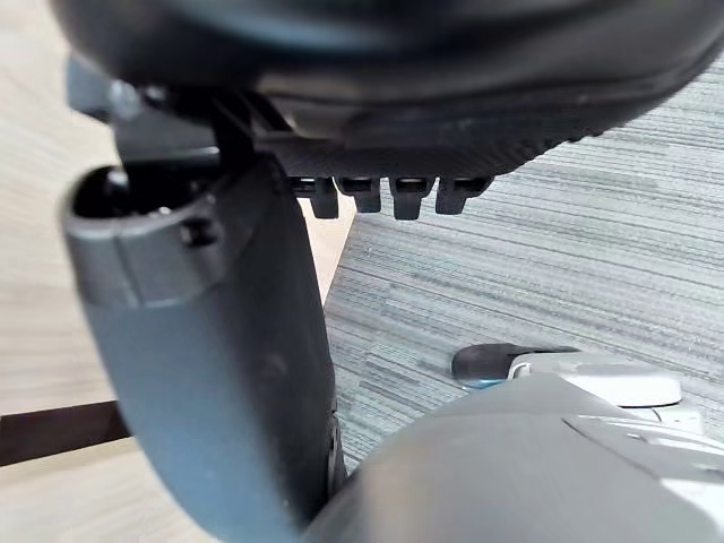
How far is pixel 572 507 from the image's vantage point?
0.242 ft

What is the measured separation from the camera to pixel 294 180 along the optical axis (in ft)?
0.33

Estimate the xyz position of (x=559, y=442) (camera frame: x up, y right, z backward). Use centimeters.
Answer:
(-5.0, 5.6, -9.9)

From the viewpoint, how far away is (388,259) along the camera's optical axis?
0.64 m

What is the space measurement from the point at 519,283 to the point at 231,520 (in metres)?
0.56

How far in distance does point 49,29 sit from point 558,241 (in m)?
0.61

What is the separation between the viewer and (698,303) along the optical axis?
471 millimetres

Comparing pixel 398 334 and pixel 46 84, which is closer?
pixel 46 84

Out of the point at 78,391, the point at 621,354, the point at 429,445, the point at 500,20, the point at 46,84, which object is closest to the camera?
the point at 500,20

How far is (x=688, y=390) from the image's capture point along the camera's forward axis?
45.8cm

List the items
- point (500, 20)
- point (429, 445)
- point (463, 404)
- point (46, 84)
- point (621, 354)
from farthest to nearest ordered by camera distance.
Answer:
point (621, 354) → point (46, 84) → point (463, 404) → point (429, 445) → point (500, 20)

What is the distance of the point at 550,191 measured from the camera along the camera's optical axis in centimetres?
56.0

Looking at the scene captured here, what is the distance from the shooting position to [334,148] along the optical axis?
0.07m

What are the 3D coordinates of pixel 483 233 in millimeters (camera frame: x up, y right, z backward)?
(69, 197, -585)

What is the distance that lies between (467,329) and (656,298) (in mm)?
268

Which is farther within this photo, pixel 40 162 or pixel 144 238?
pixel 40 162

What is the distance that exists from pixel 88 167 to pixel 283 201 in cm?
26.6

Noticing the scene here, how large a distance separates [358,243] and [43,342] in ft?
1.59

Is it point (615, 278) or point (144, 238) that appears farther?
point (615, 278)

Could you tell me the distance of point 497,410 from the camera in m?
0.12

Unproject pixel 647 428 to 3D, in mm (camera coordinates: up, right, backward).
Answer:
(-56, 100, -121)

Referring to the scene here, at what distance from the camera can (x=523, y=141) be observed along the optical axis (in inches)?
2.39

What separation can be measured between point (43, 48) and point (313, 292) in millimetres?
264
